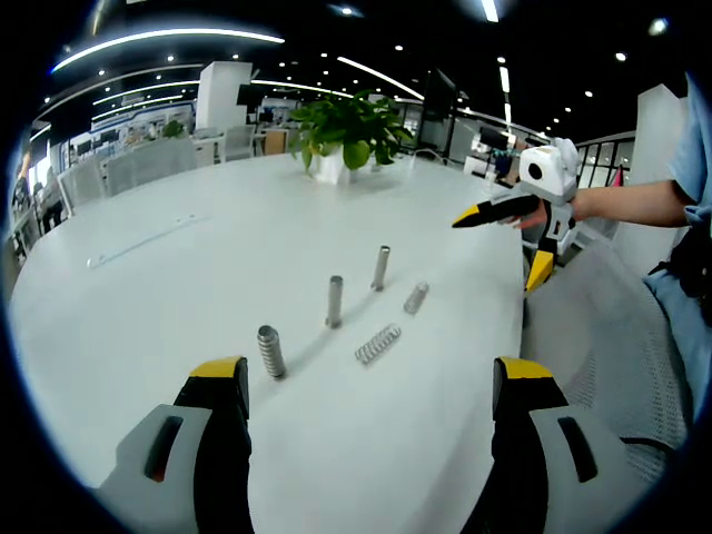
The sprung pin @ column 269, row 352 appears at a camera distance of 0.146 meters.
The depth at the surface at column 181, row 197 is 0.485 meters.
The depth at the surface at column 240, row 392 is 0.075 meters.
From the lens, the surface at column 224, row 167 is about 0.808 meters away.
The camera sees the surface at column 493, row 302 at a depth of 0.299 meters.
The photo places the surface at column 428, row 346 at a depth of 0.224 meters.
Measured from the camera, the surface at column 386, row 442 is 0.136 meters away.
